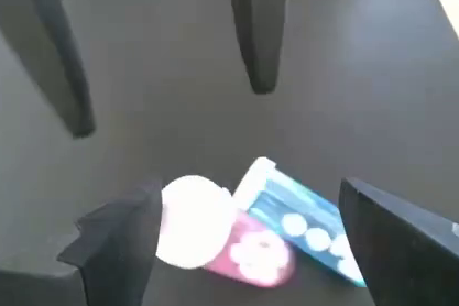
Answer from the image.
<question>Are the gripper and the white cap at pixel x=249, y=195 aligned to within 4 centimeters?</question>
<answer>yes</answer>
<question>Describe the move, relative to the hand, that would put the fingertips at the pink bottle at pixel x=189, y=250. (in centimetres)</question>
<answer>left 1.8; down 1.1; back 1.1</answer>
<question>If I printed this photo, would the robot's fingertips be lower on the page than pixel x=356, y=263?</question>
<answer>no</answer>
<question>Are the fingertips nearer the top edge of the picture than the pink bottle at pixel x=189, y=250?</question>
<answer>yes</answer>
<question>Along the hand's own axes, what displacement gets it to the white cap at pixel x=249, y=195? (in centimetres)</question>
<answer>right 0.4; down 2.0; forward 3.8</answer>
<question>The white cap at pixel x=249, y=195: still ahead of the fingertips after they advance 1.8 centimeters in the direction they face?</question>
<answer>yes</answer>
